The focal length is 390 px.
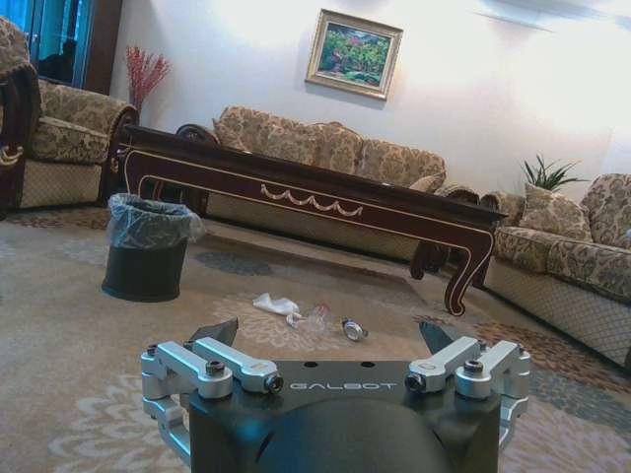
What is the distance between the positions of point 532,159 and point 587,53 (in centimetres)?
106.2

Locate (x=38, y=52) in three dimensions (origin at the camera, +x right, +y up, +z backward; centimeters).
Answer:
(-234.3, 161.3, -331.0)

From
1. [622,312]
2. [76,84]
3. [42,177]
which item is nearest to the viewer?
[622,312]

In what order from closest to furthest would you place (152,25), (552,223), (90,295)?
(90,295) → (552,223) → (152,25)

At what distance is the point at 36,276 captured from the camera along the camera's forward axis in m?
1.125

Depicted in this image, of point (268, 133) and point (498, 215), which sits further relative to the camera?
point (268, 133)

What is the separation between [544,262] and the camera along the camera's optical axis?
6.328ft

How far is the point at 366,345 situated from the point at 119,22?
3.882m

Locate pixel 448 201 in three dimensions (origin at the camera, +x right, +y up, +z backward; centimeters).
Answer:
(58.7, 16.1, -164.5)

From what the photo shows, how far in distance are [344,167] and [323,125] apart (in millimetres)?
449

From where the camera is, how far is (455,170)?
3.751m

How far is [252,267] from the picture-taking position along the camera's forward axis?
71.50 inches

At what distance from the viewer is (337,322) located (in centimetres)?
132.1

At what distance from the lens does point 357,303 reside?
63.69 inches

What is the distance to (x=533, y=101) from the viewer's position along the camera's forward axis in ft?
11.957

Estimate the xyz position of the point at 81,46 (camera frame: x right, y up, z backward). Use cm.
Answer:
(-194.3, 163.5, -324.9)

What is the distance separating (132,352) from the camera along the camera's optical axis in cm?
83.6

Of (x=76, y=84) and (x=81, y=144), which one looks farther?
(x=76, y=84)

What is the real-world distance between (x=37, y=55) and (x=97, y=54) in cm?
47.3

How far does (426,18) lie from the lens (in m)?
3.562

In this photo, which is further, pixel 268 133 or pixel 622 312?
pixel 268 133

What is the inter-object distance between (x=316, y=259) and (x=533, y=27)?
316.3 cm

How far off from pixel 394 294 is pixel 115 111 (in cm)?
191.8
